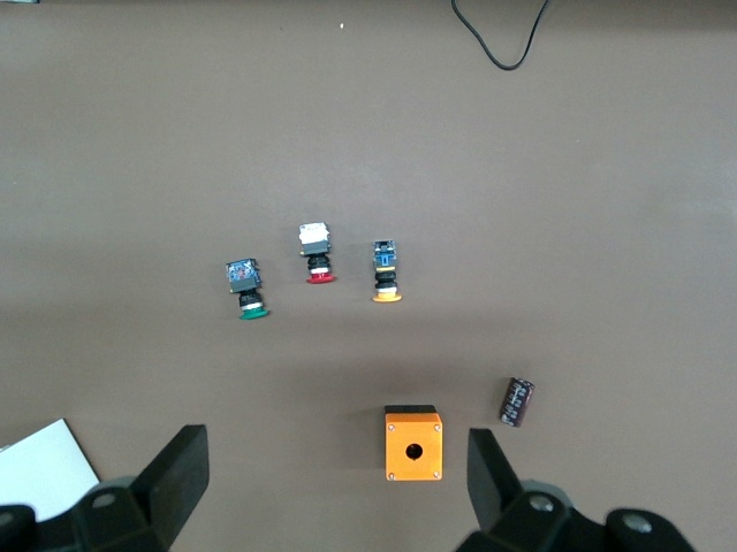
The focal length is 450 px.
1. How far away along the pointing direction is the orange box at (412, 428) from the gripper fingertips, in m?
0.388 m
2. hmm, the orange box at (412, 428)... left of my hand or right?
Right
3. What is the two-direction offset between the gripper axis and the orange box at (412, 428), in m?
Right: 0.068 m; down: 0.180 m
